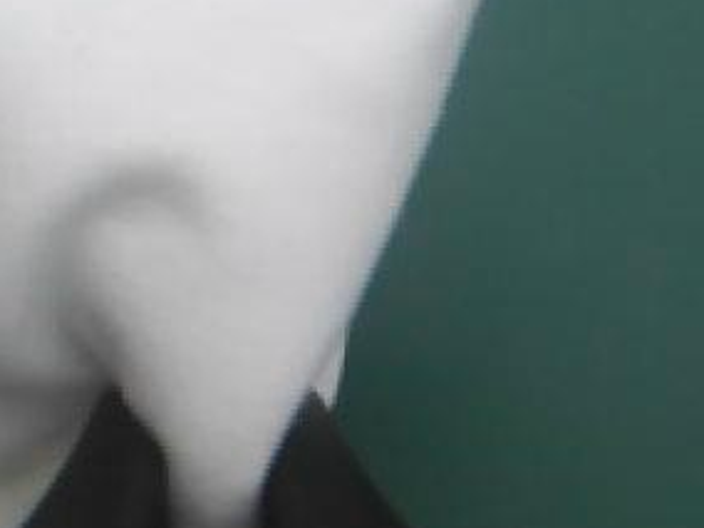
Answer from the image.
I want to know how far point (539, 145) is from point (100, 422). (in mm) 121mm.
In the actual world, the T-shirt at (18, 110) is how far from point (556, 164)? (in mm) 118mm.
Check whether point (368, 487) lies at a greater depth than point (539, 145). No.
